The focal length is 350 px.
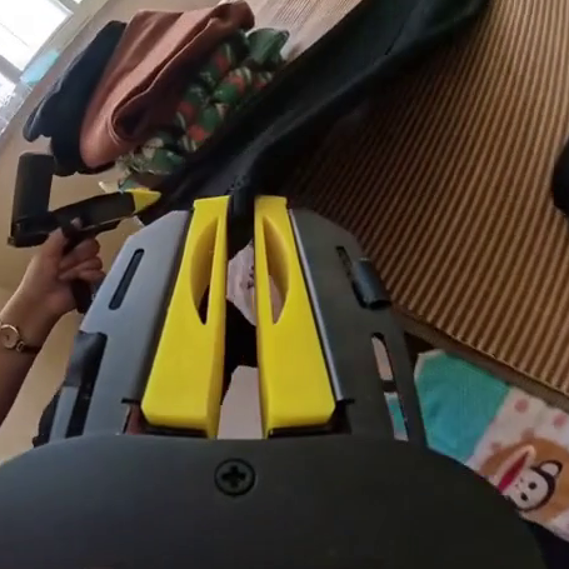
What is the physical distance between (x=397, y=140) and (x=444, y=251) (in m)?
0.12

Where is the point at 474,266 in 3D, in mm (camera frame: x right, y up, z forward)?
(134, 7, 234)

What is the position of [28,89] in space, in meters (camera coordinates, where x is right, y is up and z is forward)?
(-1.033, 0.749, 1.020)

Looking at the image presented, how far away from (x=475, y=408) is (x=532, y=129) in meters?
0.21

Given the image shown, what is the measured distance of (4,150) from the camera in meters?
1.05

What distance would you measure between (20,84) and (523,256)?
1640mm

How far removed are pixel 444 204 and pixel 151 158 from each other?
34.6cm

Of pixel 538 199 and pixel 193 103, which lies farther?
pixel 193 103

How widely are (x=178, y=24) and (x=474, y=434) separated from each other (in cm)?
65.4

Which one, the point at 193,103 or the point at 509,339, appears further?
the point at 193,103

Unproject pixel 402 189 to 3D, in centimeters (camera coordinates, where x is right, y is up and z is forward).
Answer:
(10.2, 7.7, 28.7)

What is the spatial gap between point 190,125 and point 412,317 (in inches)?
14.09

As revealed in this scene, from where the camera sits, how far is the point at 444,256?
0.818 feet

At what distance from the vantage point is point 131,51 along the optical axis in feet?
1.61

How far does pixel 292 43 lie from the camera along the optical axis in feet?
1.62

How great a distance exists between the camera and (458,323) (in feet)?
0.75

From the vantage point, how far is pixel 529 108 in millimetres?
234

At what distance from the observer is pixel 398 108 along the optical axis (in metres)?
0.32

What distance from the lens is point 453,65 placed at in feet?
0.95

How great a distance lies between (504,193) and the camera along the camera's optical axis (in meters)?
0.23

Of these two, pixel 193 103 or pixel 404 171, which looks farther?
pixel 193 103

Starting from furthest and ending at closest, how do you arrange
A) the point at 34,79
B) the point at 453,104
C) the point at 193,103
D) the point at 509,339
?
the point at 34,79
the point at 193,103
the point at 453,104
the point at 509,339

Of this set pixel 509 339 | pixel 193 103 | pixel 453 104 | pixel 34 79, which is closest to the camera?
pixel 509 339
